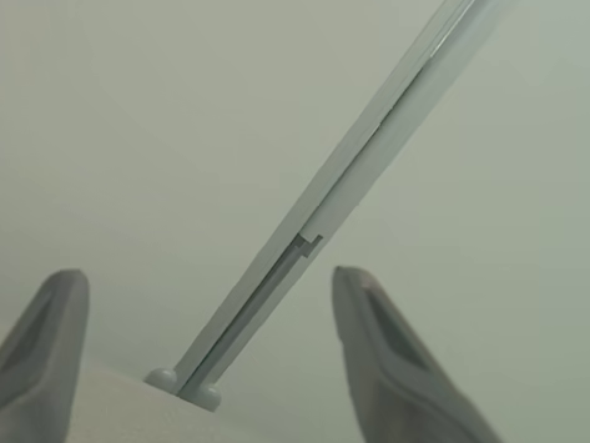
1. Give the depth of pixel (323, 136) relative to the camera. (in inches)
About 29.0 inches.
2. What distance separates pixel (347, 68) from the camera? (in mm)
About 713 millimeters.
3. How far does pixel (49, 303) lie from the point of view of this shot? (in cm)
About 8.9 centimeters.
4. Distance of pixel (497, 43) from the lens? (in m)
About 0.753 meters.
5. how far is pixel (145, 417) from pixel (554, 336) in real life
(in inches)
About 28.1 inches.
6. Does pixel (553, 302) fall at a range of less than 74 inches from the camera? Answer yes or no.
Yes.
